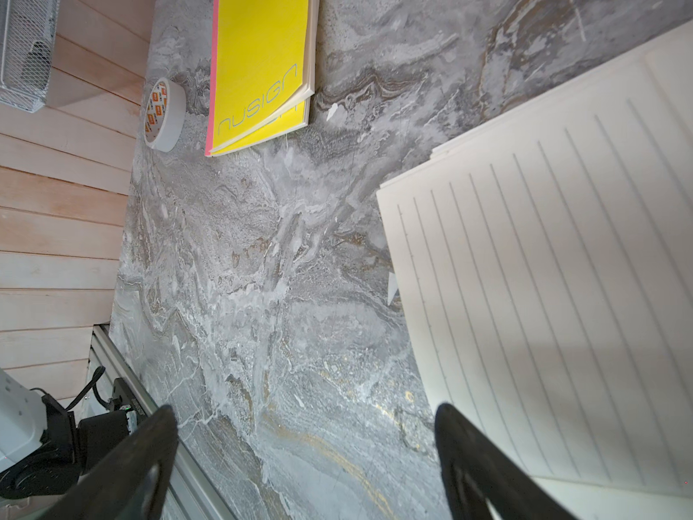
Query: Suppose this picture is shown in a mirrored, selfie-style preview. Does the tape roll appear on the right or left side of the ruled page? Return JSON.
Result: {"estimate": "right"}
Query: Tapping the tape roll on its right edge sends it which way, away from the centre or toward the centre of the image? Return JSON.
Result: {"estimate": "away from the centre"}
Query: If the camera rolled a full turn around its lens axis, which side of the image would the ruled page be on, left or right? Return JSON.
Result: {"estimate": "right"}
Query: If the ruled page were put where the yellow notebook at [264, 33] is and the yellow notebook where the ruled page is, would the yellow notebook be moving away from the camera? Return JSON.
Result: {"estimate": "no"}
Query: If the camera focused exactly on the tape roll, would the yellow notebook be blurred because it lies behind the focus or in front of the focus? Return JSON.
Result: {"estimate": "in front of the focus"}
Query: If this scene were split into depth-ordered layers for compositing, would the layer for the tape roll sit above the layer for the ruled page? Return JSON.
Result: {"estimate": "no"}
